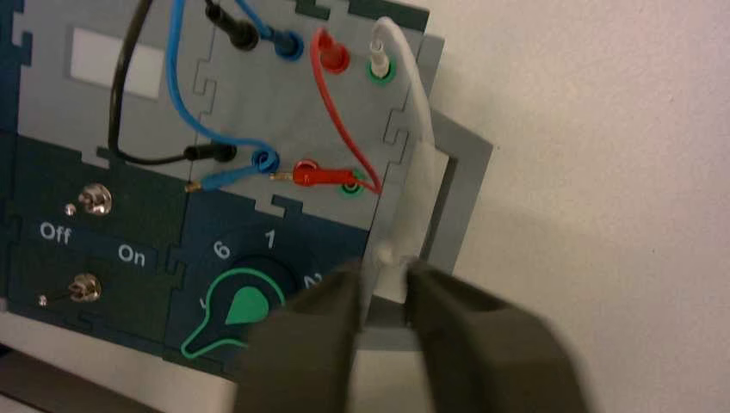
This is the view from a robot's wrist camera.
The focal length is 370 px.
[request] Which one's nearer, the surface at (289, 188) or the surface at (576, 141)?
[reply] surface at (289, 188)
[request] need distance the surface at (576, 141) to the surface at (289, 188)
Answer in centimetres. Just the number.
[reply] 19.9
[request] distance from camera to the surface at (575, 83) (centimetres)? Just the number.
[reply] 24.4
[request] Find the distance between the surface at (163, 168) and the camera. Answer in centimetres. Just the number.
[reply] 19.0
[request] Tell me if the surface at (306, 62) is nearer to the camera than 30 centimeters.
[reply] yes
